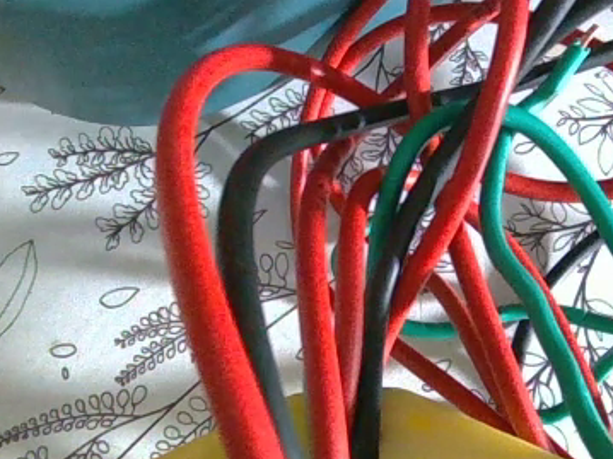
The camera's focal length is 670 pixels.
> Could you estimate how far the point at x=311, y=265 is from the camera?
Estimated at 8.2 centimeters.
> What is the depth value of the point at x=538, y=406?
12.2 centimeters, roughly.
> how far apart the point at x=263, y=9 and the point at x=311, y=265
Just about 4.5 centimeters.
> Give the depth of the point at x=426, y=350 relative to the camera.
Its depth is about 12.4 centimeters.
> Report the depth value at the point at x=219, y=11.
9.7 centimeters, roughly.
> Of the point at x=388, y=434 and the point at x=263, y=9, which is a longer way from the camera?
I think the point at x=263, y=9.
> So how far away from us is the point at x=262, y=270 in this picture?
Roughly 12.8 centimeters from the viewpoint.
